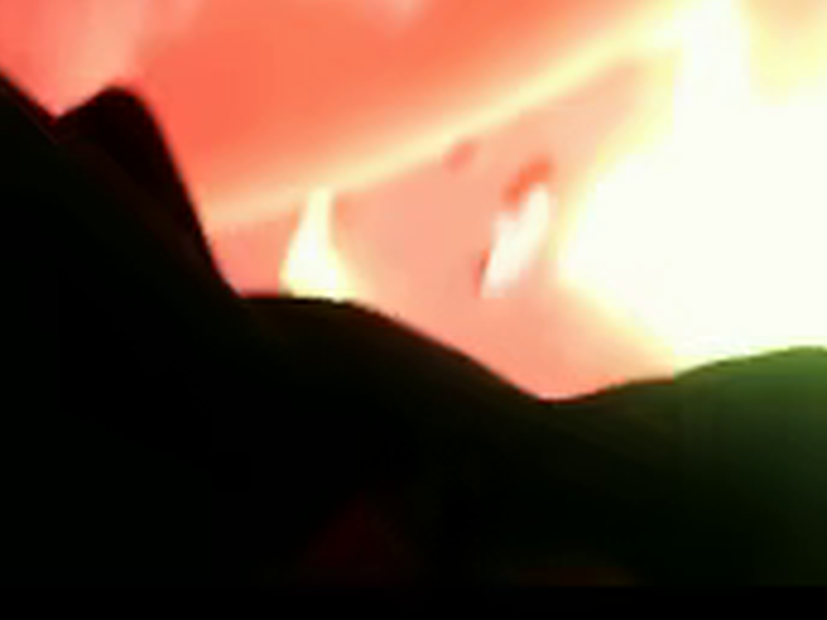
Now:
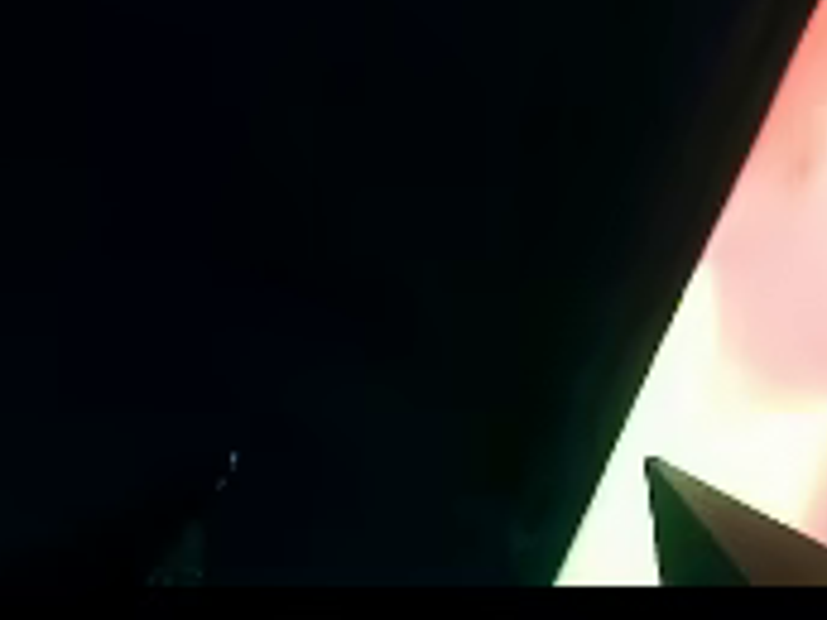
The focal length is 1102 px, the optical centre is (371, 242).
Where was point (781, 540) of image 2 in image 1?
on the gripper
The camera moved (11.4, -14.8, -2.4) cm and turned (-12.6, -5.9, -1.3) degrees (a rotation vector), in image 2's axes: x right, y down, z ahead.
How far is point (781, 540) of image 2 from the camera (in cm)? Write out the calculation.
In image 1: it moves with the camera, so can't triangulate
Depth by eye ≈ 15.0 cm
